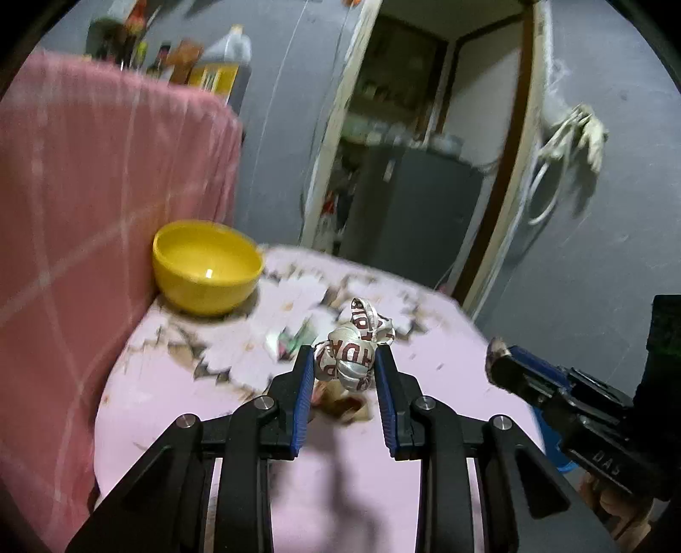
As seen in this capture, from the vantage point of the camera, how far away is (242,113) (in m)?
0.525

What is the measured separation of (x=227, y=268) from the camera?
0.328 meters

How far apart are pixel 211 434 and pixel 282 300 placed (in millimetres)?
262

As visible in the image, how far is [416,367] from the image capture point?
27.7 cm

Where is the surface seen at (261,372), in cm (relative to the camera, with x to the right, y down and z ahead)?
(-7.3, 7.8, 21.9)

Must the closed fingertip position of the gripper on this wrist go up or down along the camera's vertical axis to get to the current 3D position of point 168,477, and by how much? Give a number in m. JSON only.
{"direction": "down", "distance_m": 0.017}

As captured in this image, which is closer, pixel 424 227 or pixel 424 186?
pixel 424 186

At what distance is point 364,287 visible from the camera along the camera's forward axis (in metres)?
0.373

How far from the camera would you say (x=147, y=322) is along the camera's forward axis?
216 millimetres

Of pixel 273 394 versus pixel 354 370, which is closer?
pixel 273 394

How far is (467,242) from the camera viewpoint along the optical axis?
1.202 meters

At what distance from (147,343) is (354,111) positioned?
2016 millimetres

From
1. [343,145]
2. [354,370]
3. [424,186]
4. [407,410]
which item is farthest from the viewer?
[343,145]

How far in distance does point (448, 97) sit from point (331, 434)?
2.114 metres

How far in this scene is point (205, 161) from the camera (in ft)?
1.030

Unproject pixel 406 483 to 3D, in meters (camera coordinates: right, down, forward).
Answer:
(0.048, 0.147, 0.150)

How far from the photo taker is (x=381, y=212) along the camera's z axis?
115.4 centimetres

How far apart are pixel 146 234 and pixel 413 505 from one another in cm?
33.8

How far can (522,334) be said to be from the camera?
2.696 ft

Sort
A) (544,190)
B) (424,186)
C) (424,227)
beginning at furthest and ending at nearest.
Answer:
(424,227)
(424,186)
(544,190)

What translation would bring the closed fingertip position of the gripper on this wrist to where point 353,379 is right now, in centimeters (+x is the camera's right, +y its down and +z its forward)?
(0.6, 0.9, -1.3)

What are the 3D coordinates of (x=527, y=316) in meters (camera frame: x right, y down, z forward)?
(0.707, 0.114, 0.809)

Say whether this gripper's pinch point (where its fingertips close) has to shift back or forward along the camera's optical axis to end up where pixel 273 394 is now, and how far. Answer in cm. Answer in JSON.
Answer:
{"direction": "back", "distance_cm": 4.0}

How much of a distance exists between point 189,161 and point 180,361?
0.804 ft

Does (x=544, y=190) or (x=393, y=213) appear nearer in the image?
(x=544, y=190)

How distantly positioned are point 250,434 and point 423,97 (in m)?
2.244

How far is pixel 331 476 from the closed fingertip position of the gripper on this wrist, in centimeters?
9.7
